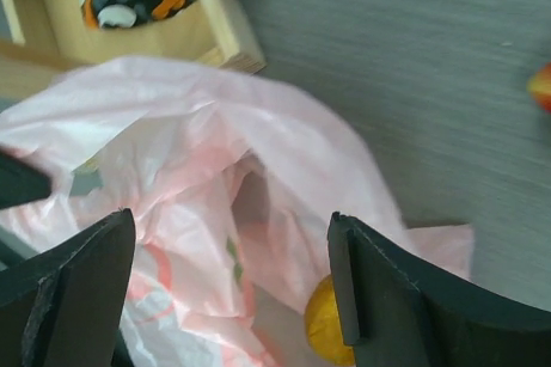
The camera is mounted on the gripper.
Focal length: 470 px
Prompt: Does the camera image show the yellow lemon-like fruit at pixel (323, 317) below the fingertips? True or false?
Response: True.

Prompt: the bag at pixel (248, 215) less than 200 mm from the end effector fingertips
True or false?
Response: False.

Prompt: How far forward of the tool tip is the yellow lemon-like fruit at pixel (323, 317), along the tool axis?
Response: 48 mm or so.

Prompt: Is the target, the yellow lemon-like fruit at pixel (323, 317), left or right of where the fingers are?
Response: Going by the photo, right.

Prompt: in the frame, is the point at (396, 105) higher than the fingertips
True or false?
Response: True.

